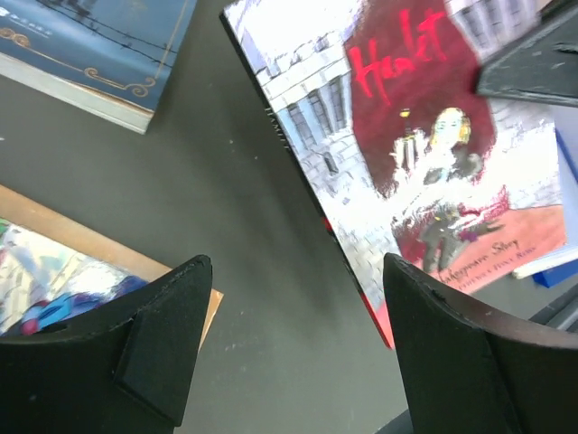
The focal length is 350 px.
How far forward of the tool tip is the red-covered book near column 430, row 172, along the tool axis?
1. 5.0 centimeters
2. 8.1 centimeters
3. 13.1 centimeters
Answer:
1
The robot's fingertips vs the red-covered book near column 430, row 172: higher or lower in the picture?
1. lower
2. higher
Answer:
1
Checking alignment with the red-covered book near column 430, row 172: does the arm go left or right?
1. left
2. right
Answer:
2
